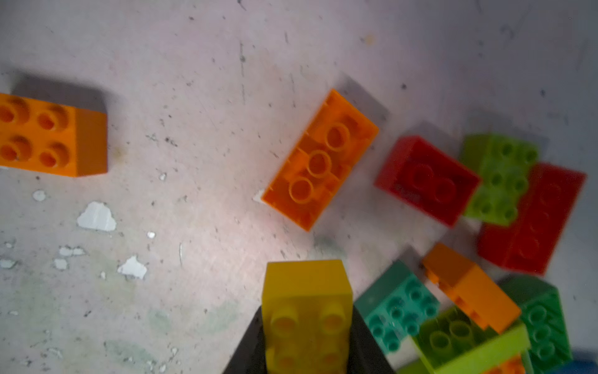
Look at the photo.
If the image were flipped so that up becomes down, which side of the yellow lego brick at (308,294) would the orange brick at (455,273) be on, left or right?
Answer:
right
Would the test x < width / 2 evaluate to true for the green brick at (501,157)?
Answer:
no
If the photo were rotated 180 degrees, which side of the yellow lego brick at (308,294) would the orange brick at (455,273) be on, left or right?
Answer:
left
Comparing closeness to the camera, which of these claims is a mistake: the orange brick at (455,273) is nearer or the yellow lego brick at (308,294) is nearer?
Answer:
the orange brick is nearer
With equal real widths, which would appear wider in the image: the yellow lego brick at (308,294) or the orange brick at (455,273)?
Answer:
the yellow lego brick
